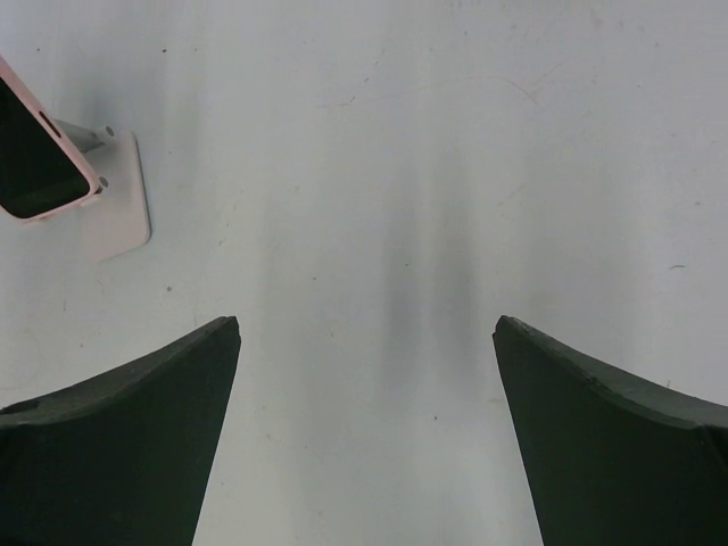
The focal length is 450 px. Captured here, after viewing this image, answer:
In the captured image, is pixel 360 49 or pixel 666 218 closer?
pixel 666 218

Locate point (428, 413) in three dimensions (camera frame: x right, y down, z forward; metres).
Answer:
(0.040, 0.093, 0.301)

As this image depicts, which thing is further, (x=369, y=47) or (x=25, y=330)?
(x=25, y=330)

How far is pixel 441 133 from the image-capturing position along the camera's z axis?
1.083ft

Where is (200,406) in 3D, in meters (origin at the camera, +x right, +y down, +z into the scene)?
(-0.044, 0.034, 0.116)

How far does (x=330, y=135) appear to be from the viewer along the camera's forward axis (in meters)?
0.351

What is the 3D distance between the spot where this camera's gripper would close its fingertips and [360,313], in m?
0.173

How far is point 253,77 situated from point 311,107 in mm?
64

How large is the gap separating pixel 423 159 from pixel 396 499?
24.0cm

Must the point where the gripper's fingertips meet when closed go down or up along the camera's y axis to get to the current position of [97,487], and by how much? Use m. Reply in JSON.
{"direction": "down", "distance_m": 0.018}

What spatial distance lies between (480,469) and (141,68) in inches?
17.38

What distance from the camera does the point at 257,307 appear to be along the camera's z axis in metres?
0.341

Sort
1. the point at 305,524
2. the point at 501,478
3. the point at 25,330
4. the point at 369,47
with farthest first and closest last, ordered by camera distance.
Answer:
the point at 25,330 → the point at 369,47 → the point at 305,524 → the point at 501,478

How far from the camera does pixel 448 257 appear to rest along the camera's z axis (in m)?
0.314

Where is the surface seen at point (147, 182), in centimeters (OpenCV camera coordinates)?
(-19.3, -8.1, 38.4)

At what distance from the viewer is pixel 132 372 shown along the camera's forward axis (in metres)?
0.096

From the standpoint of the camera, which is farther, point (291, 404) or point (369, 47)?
point (369, 47)

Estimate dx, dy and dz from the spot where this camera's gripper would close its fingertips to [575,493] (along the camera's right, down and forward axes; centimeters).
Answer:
(4.4, 2.9, -5.7)

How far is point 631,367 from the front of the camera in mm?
277

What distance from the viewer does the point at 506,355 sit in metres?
0.139

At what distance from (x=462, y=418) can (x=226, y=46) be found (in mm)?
363

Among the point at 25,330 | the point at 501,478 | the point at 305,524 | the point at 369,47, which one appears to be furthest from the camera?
the point at 25,330

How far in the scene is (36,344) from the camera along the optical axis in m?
0.383

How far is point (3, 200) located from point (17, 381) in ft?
0.539

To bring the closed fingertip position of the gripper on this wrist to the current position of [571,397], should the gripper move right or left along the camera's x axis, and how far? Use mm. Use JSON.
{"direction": "right", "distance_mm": 44}

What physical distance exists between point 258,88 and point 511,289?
0.864ft

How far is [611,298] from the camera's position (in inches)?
11.28
